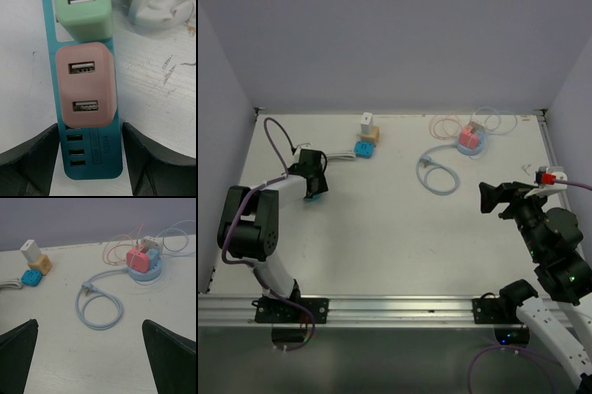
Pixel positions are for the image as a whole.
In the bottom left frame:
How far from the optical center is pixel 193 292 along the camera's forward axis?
491 mm

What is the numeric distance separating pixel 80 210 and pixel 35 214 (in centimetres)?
18.2

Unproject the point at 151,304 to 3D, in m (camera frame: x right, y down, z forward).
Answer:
(0.143, 0.023, 0.494)

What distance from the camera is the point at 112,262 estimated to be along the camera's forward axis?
2.054ft

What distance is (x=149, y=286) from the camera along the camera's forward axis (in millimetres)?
533

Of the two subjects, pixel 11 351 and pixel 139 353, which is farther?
pixel 139 353

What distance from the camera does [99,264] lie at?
2.077ft

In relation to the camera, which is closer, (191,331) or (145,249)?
(191,331)

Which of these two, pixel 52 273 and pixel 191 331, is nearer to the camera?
pixel 191 331

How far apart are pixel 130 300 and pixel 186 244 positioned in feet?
0.93

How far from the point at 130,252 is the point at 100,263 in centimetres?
14.4

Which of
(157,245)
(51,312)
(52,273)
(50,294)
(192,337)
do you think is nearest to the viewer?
(192,337)

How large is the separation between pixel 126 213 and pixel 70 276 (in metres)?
0.29

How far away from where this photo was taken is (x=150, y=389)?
37.3 cm

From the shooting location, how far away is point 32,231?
0.76m

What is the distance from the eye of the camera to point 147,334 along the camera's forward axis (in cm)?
13.6

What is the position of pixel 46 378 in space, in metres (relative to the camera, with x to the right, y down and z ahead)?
(-0.126, 0.200, 0.432)

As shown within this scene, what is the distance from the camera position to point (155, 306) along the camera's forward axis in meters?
0.49

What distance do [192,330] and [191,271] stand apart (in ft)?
0.62

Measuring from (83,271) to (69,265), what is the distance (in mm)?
73

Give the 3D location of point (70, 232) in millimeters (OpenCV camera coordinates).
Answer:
(-112, -253, 739)

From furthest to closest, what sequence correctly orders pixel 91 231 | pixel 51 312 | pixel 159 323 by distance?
pixel 91 231, pixel 51 312, pixel 159 323

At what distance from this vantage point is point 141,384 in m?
0.38
